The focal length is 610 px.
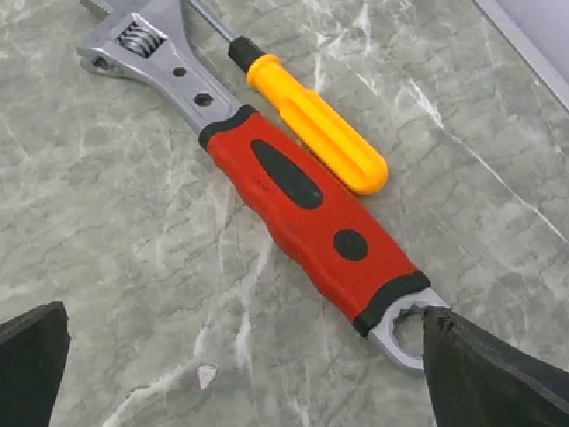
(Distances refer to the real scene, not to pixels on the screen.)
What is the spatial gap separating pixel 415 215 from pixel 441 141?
0.143ft

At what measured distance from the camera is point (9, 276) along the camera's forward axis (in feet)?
0.763

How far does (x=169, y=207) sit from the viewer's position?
9.98 inches

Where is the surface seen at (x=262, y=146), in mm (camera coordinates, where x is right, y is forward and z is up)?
(-10, 252, 27)

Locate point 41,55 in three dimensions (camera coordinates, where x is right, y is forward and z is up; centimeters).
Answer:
(-12.0, 29.9, 7.8)

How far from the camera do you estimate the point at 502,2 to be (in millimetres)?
358

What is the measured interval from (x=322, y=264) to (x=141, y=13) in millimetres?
157

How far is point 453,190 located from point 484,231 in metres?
0.023

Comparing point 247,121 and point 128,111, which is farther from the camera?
point 128,111

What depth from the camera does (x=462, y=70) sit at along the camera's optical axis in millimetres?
304

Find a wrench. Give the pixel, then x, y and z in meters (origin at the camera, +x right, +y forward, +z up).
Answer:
(290, 205), at (0.002, 0.239, 0.003)

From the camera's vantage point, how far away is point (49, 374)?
135 millimetres

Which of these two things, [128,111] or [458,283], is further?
[128,111]

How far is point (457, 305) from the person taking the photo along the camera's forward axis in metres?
0.235

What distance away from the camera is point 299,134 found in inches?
10.30

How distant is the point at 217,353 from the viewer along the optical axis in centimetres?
21.9

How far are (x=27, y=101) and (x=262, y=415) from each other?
7.13 inches

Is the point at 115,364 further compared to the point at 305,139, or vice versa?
the point at 305,139
